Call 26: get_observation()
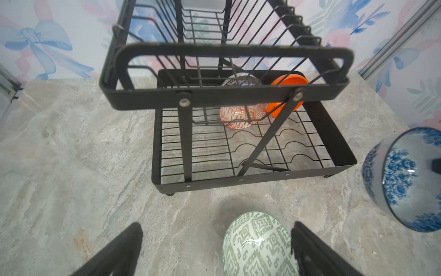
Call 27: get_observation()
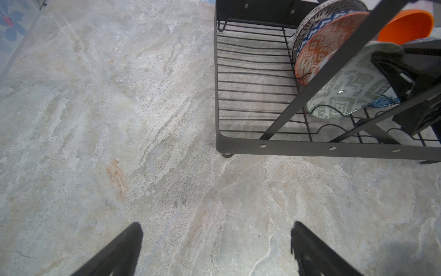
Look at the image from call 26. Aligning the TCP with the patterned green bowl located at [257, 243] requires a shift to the right.
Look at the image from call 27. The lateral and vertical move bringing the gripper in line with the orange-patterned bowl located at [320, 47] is 15.9 centimeters to the right and 10.0 centimeters up.
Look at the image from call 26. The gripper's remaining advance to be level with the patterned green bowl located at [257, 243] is 11.0 centimeters.
